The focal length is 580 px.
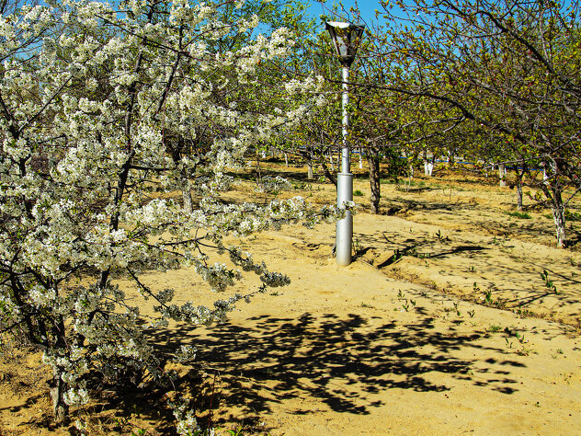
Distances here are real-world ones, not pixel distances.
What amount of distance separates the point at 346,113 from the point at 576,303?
4.33 meters

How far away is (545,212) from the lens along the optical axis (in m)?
18.2

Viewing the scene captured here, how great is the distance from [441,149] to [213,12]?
18.7 feet

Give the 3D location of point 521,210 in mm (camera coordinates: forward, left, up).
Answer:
(18348, -6612, 197)

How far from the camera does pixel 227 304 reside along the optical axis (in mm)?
4744

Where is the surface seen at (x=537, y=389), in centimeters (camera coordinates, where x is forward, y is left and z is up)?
(608, -236, -169)

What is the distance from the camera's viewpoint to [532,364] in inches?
266

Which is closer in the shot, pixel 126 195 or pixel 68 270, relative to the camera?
pixel 68 270

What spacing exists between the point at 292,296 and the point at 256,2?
420 centimetres

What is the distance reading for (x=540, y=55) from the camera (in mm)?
6680

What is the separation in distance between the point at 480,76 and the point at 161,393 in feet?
16.6

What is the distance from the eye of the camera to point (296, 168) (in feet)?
105

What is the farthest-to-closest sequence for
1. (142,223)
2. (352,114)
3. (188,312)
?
(352,114)
(188,312)
(142,223)

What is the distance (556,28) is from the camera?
7304mm

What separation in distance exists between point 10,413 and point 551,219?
15.2 meters

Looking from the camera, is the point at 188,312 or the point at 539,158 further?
the point at 539,158

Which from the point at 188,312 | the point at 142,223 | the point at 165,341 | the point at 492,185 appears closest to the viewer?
the point at 142,223

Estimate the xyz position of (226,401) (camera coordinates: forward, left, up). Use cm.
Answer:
(516, 59, -166)

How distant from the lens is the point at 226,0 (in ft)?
17.2

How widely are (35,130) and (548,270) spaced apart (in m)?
8.89

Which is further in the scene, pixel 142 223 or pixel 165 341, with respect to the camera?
pixel 165 341

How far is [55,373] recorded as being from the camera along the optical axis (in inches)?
174

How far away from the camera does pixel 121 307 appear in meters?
7.39
